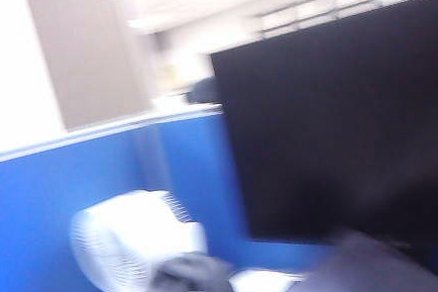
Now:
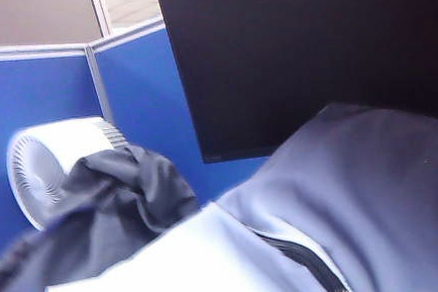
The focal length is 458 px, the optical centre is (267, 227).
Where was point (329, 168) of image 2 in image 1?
out of view
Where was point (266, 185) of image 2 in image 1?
out of view
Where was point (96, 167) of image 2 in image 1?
[171, 273]
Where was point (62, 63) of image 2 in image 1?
[121, 139]
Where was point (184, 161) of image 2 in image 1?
[223, 221]
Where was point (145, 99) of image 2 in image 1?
[191, 169]
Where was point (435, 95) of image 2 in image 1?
[433, 223]
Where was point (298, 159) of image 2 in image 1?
out of view
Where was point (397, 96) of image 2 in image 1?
[403, 218]
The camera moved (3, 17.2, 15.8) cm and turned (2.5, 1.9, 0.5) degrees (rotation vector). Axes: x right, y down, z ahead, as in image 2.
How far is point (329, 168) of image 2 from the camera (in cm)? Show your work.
Match in image 1: out of view, so can't triangulate
Estimated depth ≈ 37.5 cm
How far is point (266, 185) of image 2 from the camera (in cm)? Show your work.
Match in image 1: out of view, so can't triangulate
Estimated depth ≈ 39.0 cm
